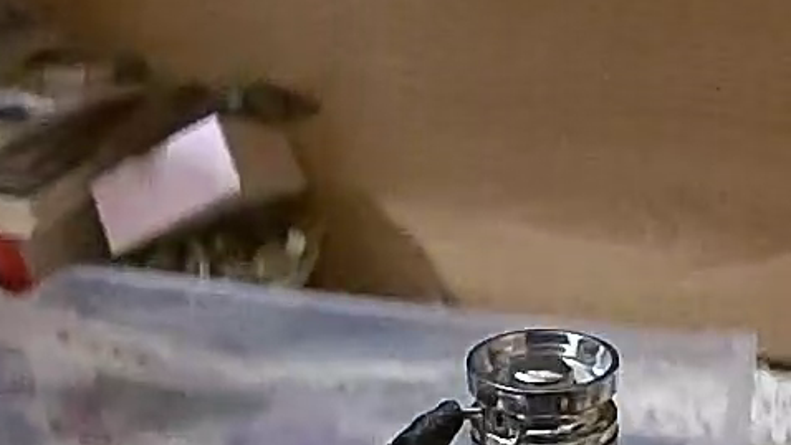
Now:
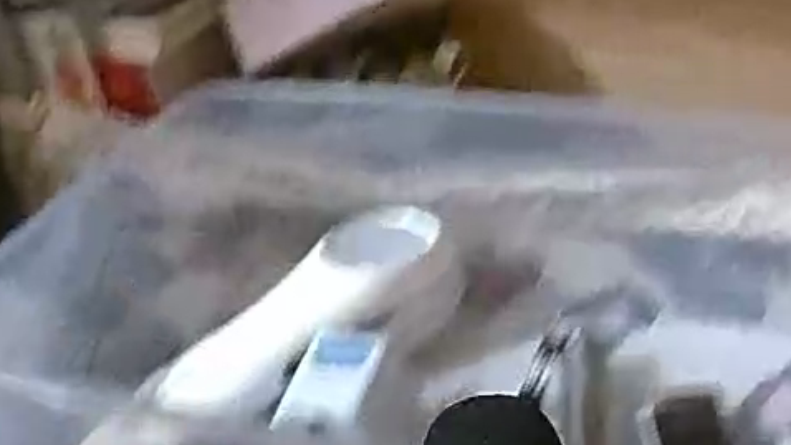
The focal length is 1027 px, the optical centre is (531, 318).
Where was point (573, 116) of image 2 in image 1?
[404, 315]
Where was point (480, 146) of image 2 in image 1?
[320, 336]
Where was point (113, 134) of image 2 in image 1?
out of view
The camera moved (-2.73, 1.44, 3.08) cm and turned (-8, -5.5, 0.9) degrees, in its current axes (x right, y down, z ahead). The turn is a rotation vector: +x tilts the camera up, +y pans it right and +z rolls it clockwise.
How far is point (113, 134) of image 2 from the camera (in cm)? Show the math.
In image 1: out of view, so can't triangulate
Estimated depth ≈ 39.4 cm
